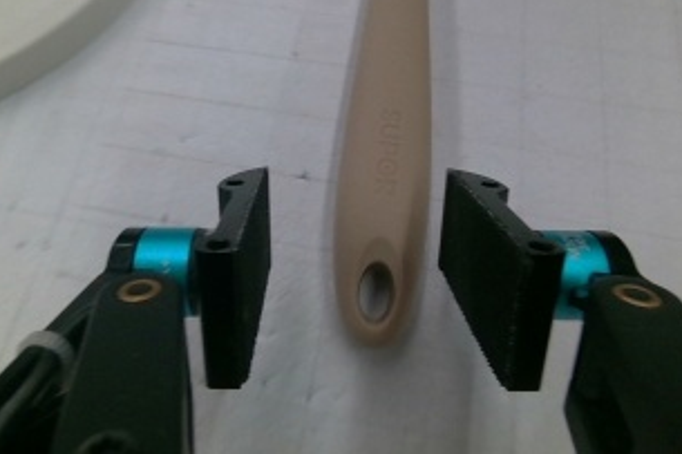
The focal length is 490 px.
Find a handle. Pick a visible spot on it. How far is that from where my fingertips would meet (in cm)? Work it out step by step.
Where the fingertips would meet: pixel (352, 218), depth ≈ 11.4 cm
Handle: pixel (385, 157), depth ≈ 12.5 cm
Forward = object depth - fingertip depth = 12.5 - 11.4 = 1.1 cm
Right of the fingertips ≈ 1.0 cm
Down from the fingertips ≈ -1.5 cm
Straight-line distance = sqrt(forward^2 + right^2 + down^2) = sqrt(1.1^2 + 1.0^2 + (-1.5)^2) = 2.1 cm
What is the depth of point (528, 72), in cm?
15.3
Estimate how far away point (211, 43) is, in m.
0.161
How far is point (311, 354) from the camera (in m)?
0.122
